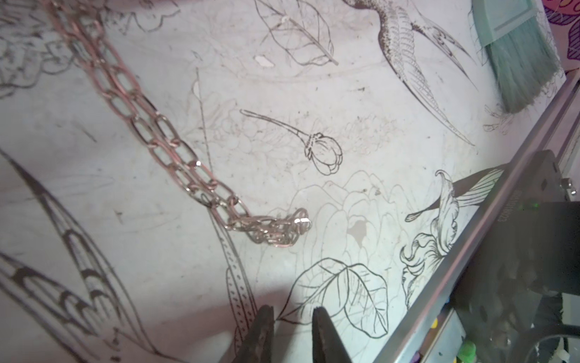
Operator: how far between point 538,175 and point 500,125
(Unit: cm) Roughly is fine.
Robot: 5 cm
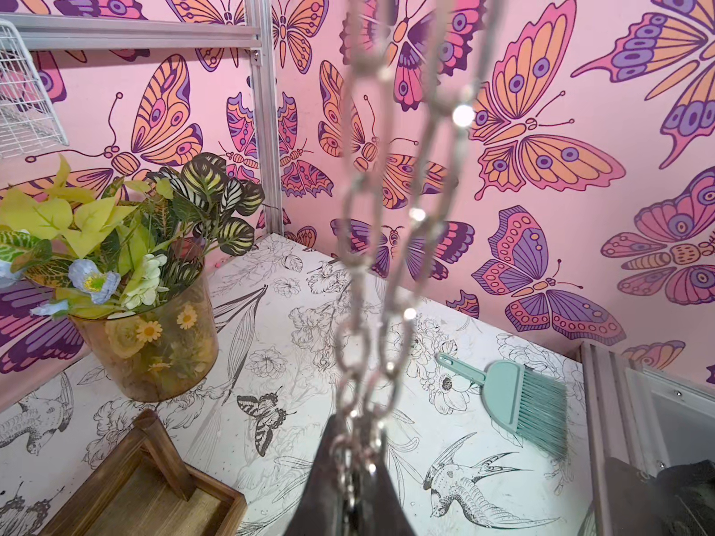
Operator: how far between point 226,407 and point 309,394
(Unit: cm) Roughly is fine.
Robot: 12 cm
